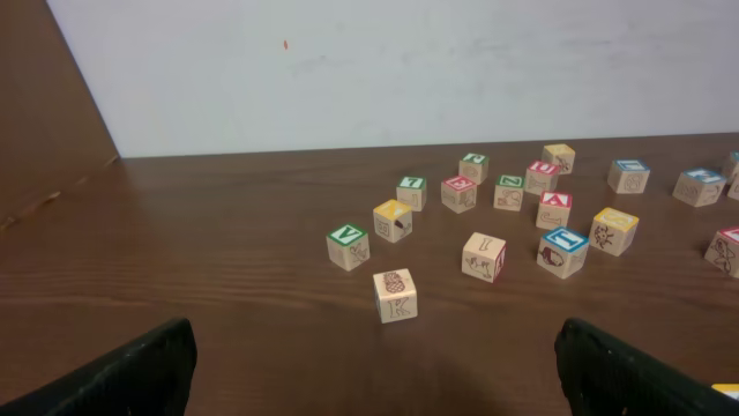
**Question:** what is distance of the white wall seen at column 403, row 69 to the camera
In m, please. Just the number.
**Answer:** 0.559

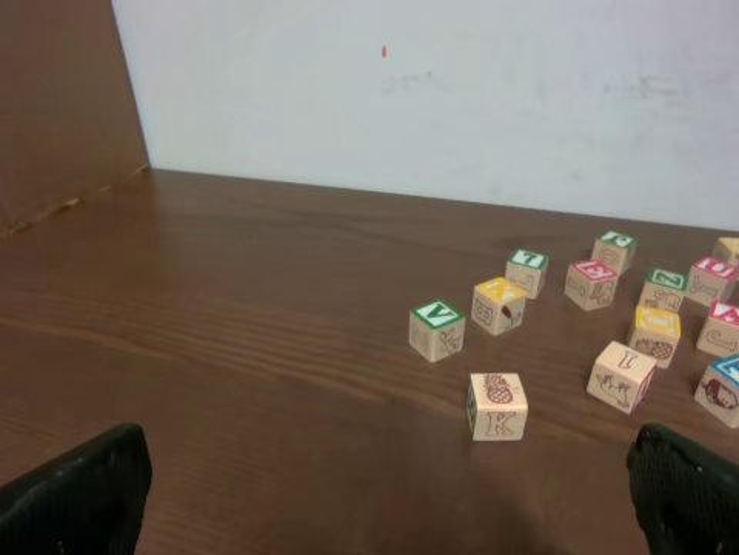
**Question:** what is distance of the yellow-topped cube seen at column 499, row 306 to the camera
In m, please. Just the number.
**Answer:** 0.374

